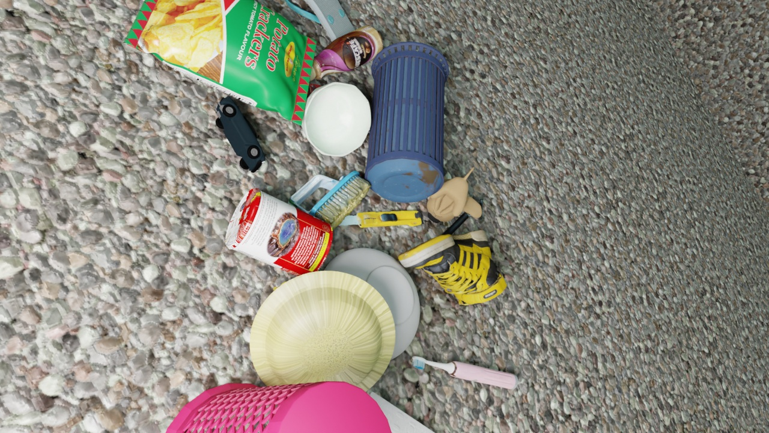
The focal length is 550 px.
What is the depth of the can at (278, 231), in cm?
74.3
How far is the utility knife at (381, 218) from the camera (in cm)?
91.9
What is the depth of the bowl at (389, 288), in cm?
81.7
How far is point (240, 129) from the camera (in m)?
0.774
